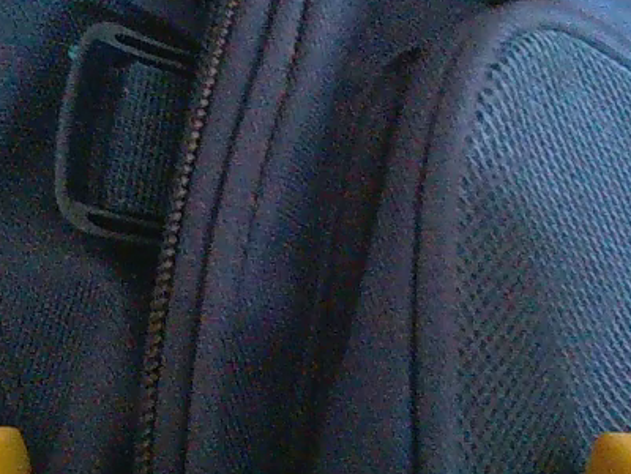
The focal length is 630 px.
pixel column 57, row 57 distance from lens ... 0.11 metres
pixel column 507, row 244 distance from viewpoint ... 0.09 metres
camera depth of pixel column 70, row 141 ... 0.10 metres
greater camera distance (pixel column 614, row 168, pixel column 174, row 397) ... pixel column 614, row 168
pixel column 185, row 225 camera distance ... 0.09 metres
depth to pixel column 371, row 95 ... 0.11 metres
